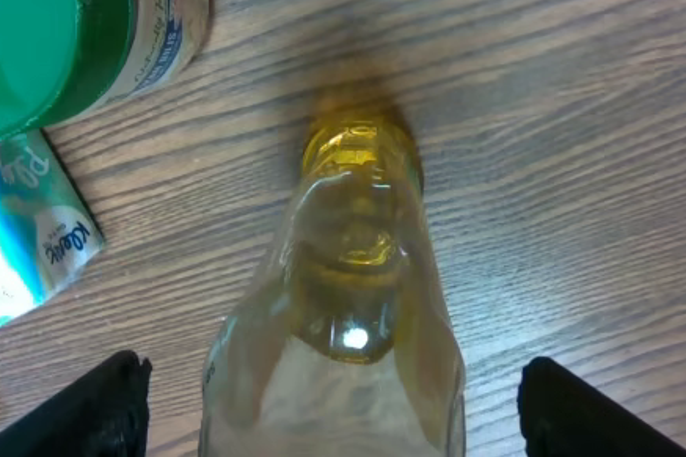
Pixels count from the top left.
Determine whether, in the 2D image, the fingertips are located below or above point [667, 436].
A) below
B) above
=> B)
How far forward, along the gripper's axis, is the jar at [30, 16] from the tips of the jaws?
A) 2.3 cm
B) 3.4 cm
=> B)
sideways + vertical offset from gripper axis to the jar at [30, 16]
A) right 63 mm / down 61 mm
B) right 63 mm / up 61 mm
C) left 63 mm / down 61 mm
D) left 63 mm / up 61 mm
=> D)
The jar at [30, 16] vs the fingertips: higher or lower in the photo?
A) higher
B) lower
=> A)
